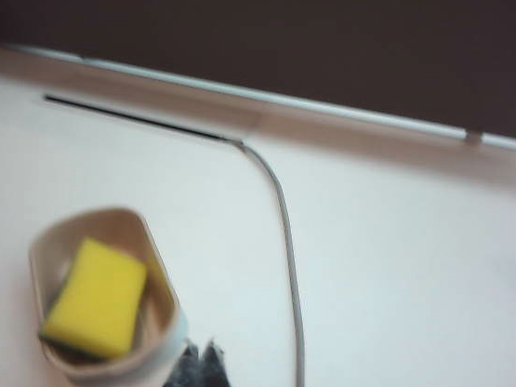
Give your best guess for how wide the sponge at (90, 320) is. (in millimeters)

Around 68 millimeters across.

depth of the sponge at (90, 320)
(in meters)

I'd estimate 0.346 meters.

